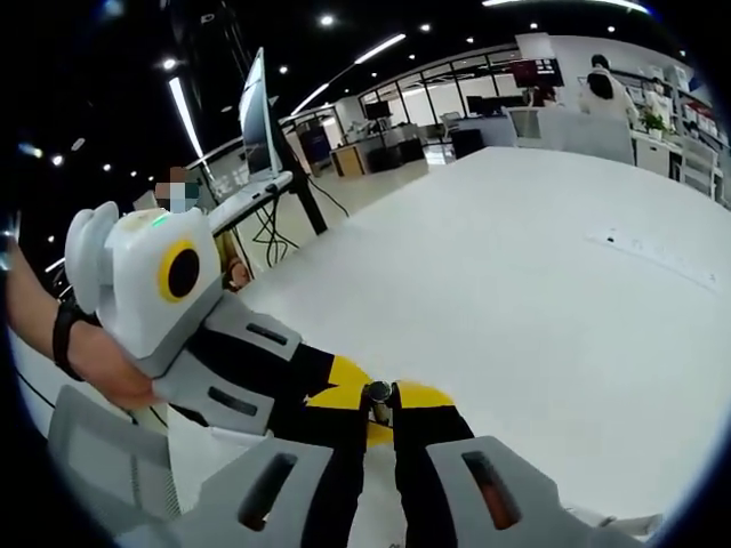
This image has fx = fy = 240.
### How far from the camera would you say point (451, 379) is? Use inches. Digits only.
6.5

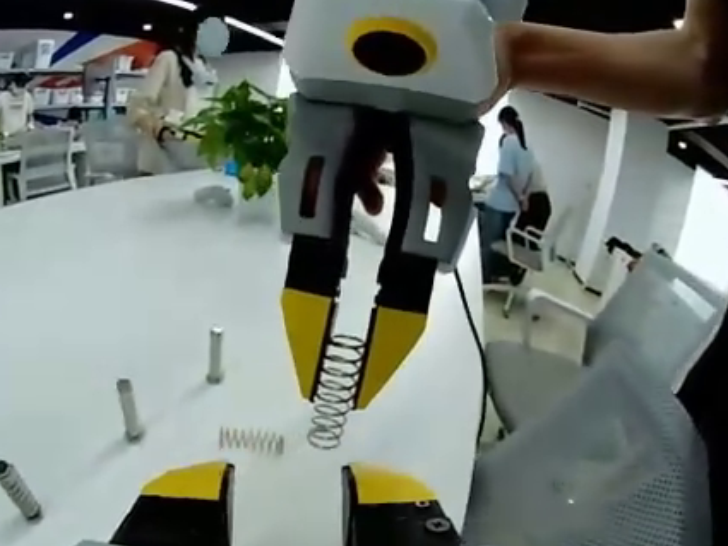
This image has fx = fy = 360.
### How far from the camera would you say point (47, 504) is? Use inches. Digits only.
5.2

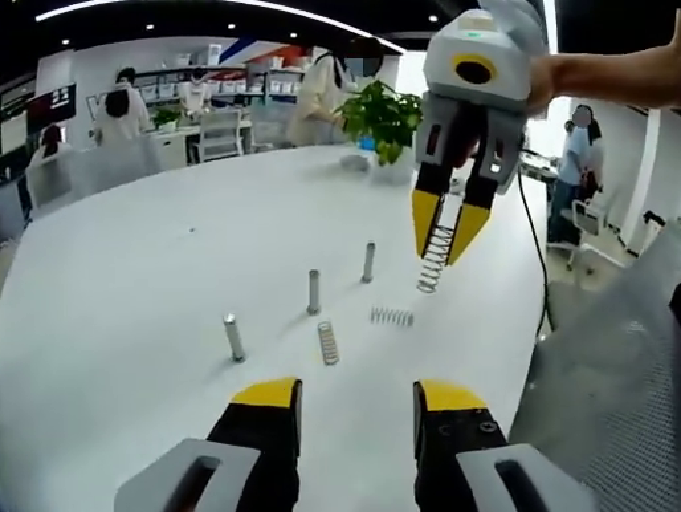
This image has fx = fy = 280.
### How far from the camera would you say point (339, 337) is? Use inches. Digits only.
11.9

